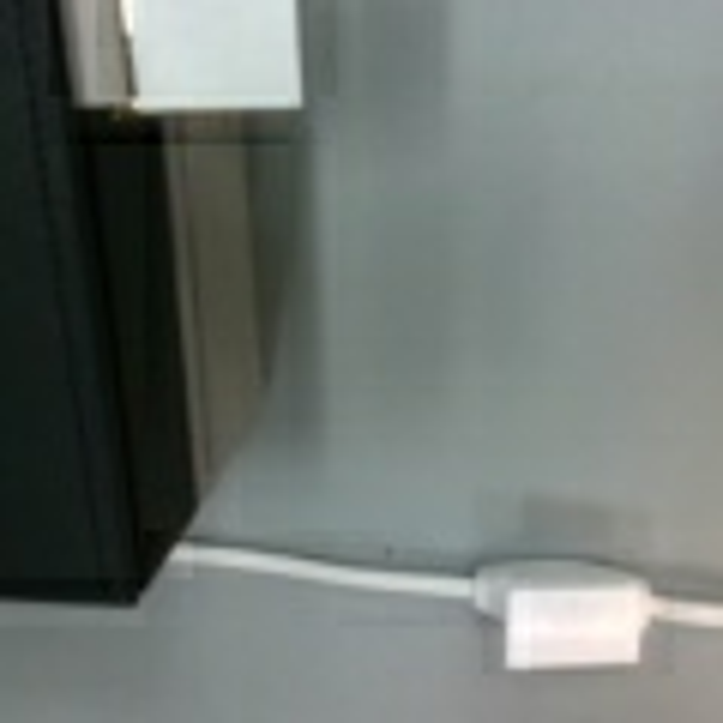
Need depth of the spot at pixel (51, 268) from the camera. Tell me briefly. Along the camera's viewing axis, the spot at pixel (51, 268) is 18 cm out.
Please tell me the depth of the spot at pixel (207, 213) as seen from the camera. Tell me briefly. The spot at pixel (207, 213) sits 24 cm from the camera.
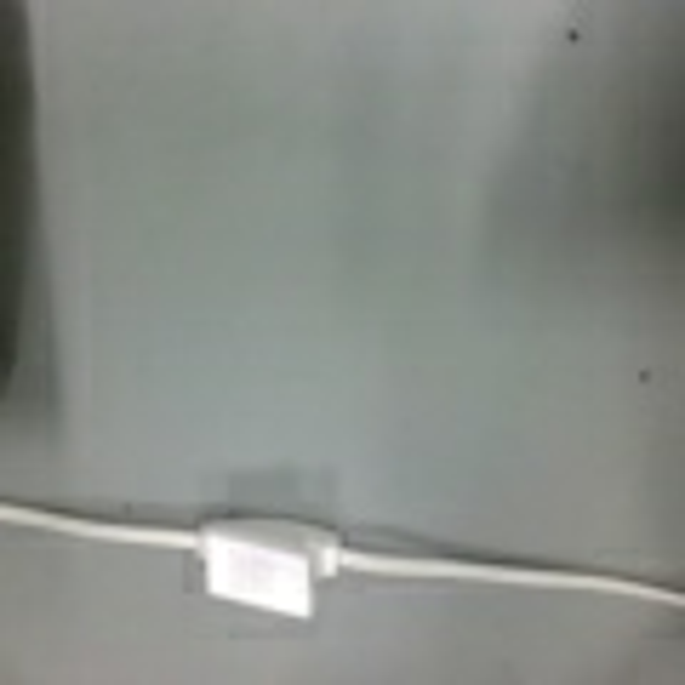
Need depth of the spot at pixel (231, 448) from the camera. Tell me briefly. Along the camera's viewing axis, the spot at pixel (231, 448) is 35 cm out.
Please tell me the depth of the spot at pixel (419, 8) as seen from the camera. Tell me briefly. The spot at pixel (419, 8) sits 28 cm from the camera.
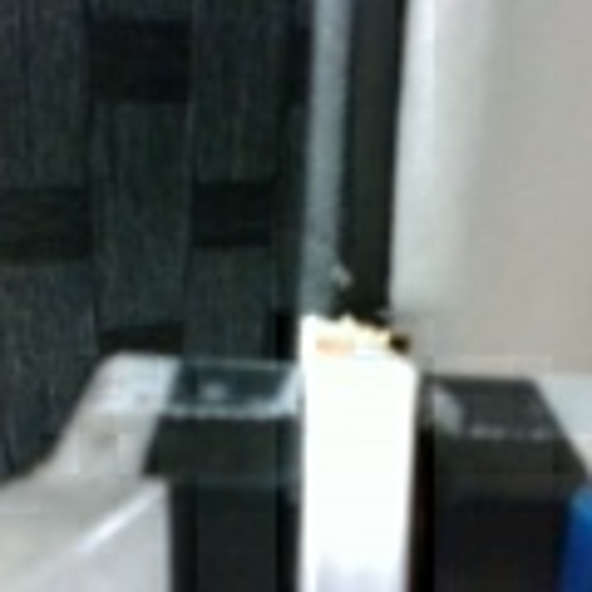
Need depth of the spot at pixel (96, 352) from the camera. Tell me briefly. Along the camera's viewing axis, the spot at pixel (96, 352) is 31 cm out.
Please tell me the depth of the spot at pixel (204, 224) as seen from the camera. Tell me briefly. The spot at pixel (204, 224) sits 30 cm from the camera.
